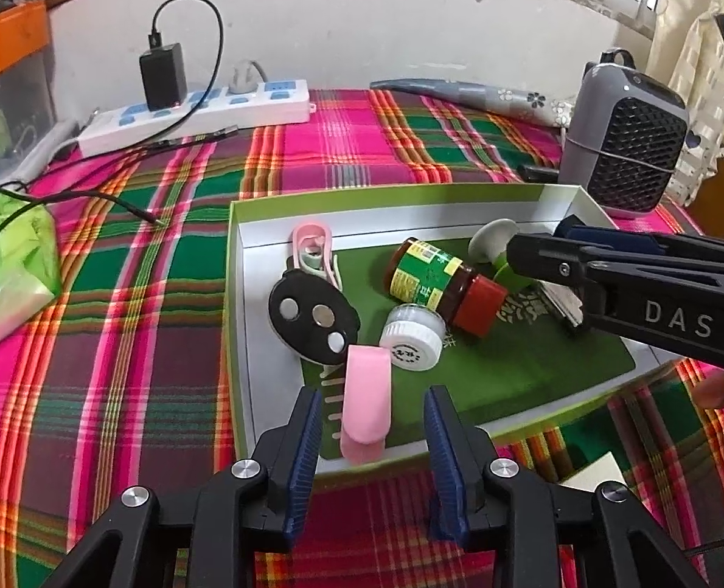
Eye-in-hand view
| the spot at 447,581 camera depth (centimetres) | 11 |
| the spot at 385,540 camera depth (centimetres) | 12 |
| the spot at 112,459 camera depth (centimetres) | 13 |
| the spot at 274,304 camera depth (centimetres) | 15 |
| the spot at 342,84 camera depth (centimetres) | 52 |
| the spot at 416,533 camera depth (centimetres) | 12 |
